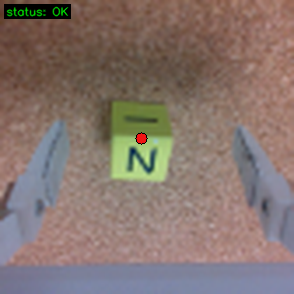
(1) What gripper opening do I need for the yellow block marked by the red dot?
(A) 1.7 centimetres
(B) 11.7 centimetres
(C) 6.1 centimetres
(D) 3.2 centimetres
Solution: (D)
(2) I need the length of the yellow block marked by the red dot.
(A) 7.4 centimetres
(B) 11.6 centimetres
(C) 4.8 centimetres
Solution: (C)
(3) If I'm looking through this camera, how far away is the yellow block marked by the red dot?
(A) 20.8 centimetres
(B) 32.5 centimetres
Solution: (A)
